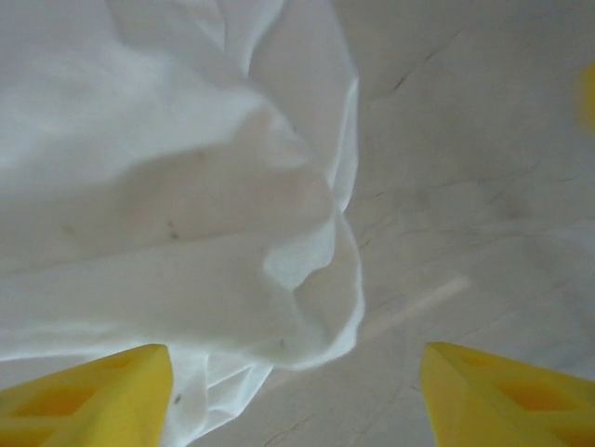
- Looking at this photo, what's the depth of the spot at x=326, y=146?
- Approximately 0.192 m
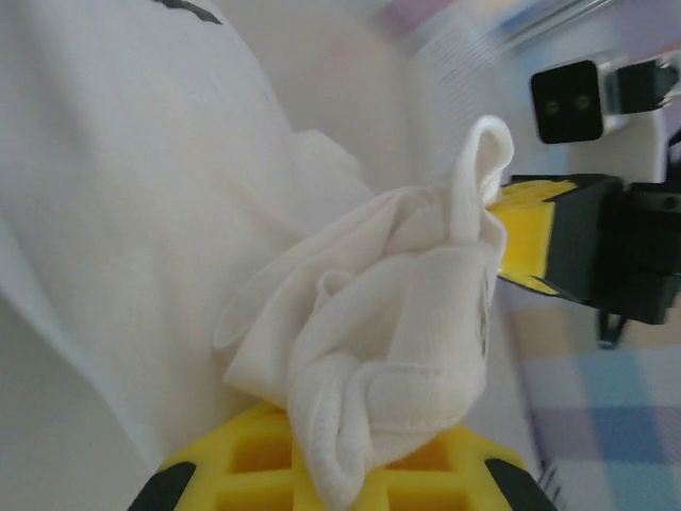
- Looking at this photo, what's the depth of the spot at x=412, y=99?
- Approximately 0.605 m
